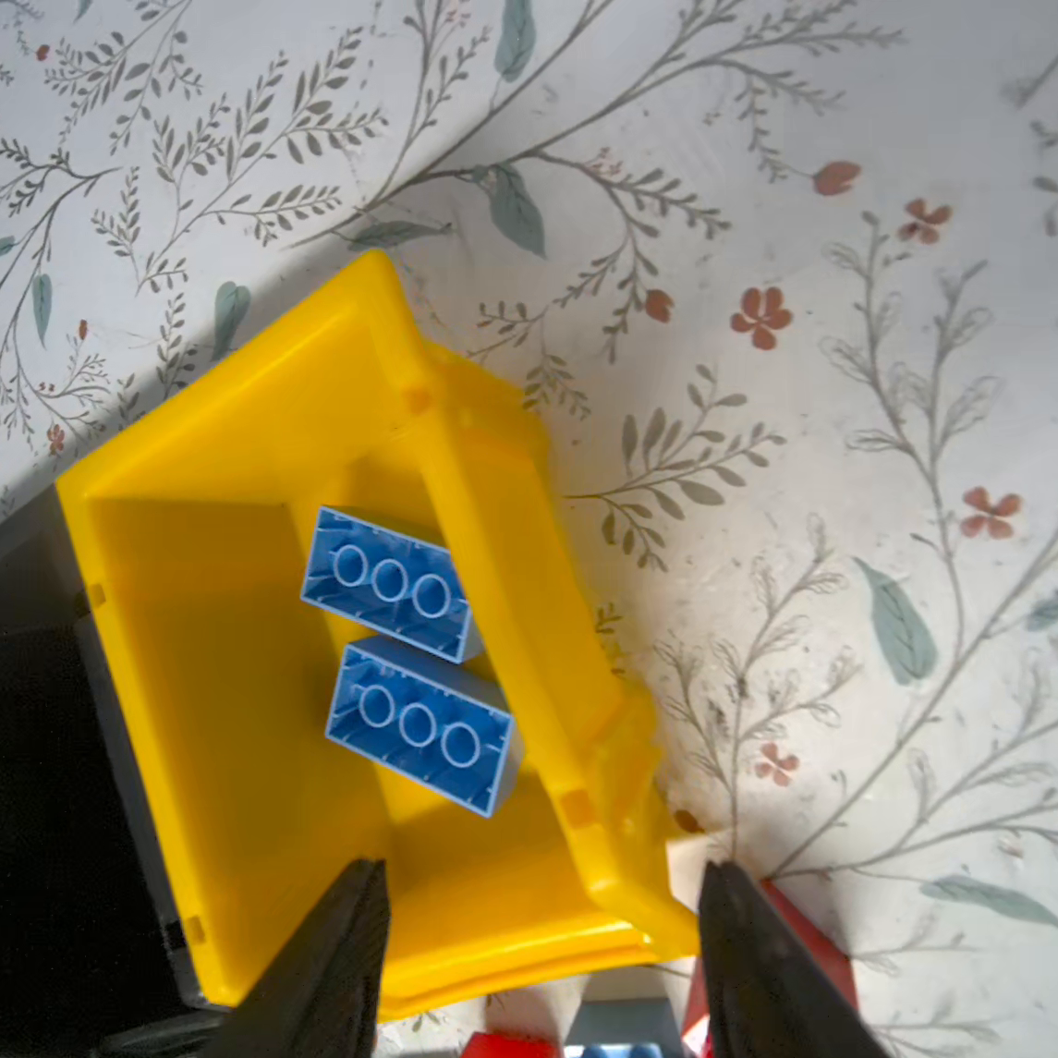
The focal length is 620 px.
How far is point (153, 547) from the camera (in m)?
0.19
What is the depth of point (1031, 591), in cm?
16.4
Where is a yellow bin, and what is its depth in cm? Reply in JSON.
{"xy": [339, 413], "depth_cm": 18.8}
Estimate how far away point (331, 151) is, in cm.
23.9
